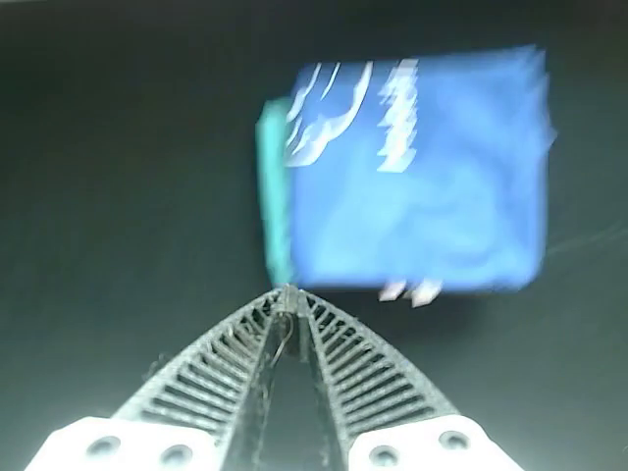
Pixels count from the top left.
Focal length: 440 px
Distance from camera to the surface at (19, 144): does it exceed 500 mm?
No.
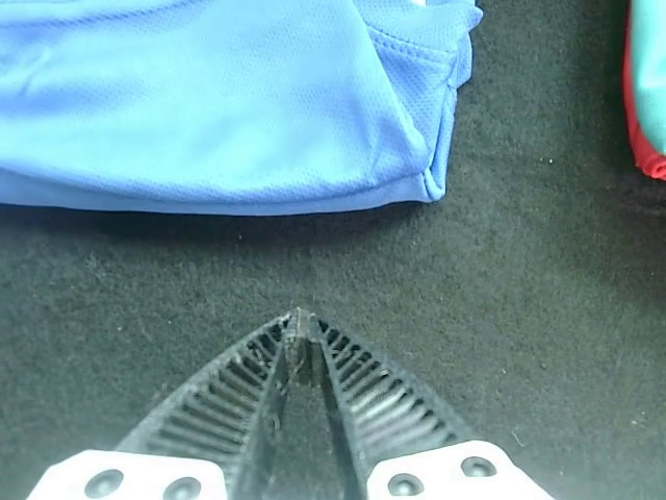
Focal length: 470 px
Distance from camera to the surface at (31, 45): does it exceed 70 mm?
Yes.
